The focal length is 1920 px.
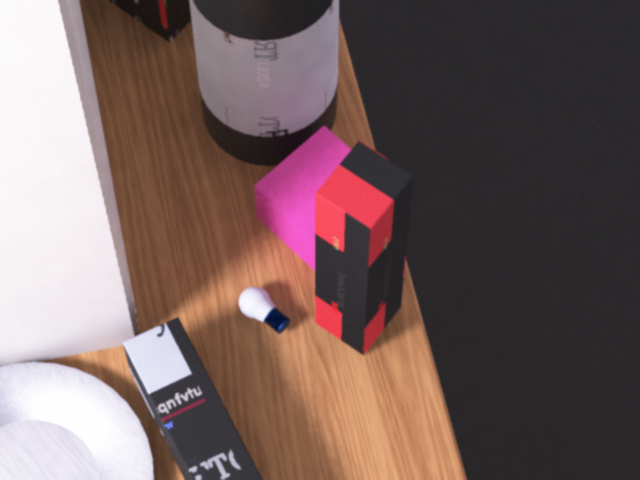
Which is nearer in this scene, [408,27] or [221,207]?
[221,207]

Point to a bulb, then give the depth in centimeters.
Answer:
(262, 308), 117.1 centimeters

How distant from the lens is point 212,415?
111.1 cm

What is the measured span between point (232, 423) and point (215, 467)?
28 mm

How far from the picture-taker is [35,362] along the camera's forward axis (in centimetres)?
115.7

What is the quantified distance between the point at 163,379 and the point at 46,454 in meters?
0.089

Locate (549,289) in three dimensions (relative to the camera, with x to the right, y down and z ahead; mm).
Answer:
(224, 48, 1877)

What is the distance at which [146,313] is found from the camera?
1.187 m

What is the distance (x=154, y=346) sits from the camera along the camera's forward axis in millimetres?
1129

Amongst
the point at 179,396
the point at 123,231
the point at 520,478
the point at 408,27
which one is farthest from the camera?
the point at 408,27

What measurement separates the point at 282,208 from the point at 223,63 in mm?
100

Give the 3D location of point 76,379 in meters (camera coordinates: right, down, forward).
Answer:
(-0.146, 0.084, 1.153)

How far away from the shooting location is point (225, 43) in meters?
1.104

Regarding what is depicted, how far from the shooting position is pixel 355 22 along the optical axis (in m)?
2.006

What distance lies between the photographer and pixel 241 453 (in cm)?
110.1

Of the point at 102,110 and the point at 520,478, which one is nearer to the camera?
the point at 102,110

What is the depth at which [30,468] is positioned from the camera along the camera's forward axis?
1.140m

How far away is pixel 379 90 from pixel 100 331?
86.8 cm
